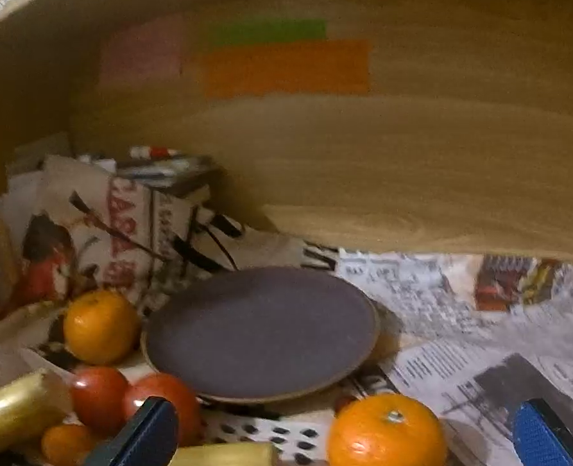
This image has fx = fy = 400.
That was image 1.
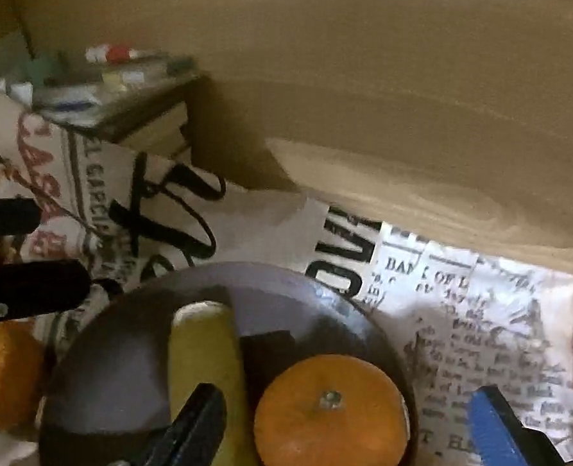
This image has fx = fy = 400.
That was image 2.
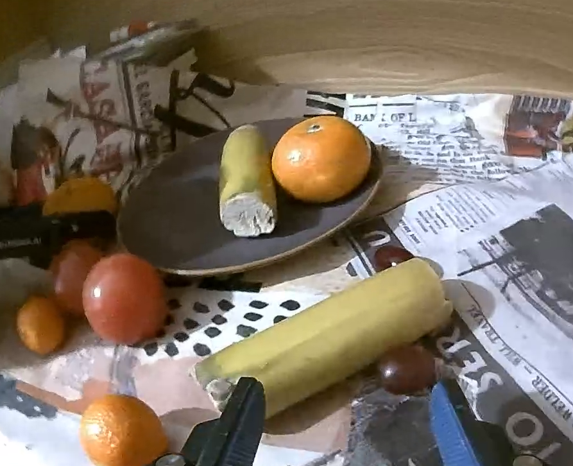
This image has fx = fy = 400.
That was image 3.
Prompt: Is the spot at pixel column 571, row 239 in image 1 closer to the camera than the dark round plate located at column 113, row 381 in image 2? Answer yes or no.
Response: no

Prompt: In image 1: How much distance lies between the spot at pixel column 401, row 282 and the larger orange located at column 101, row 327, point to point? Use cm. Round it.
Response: approximately 32 cm

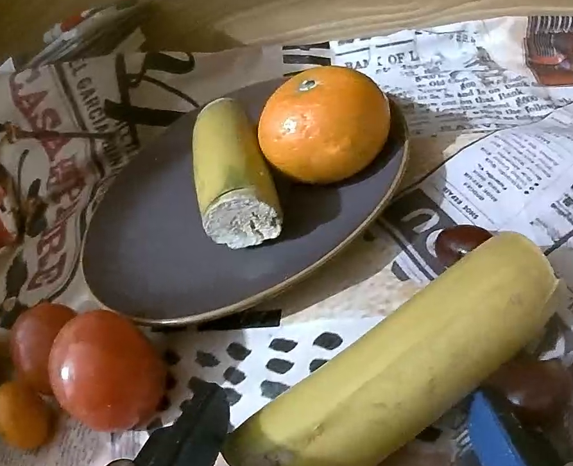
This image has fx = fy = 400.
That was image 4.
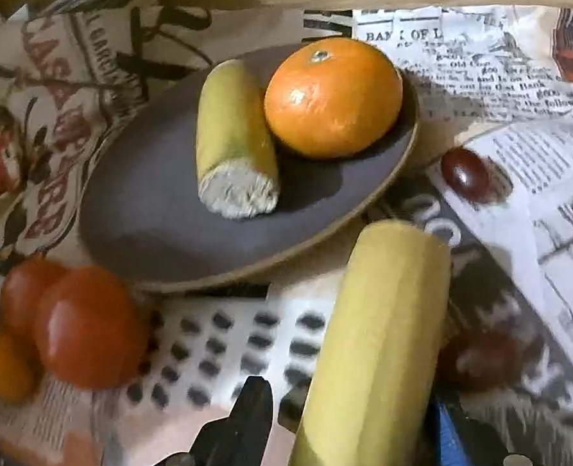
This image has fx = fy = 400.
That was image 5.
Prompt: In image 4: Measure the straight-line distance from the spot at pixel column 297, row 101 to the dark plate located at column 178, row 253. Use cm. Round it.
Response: approximately 10 cm

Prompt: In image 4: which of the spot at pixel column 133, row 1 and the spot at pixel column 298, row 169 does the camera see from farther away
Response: the spot at pixel column 133, row 1

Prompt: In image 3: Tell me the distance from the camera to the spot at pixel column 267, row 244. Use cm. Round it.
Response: approximately 24 cm

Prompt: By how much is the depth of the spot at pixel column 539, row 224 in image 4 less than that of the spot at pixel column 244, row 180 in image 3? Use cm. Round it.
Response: 10 cm

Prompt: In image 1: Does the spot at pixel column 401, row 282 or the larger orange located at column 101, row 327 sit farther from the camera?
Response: the spot at pixel column 401, row 282

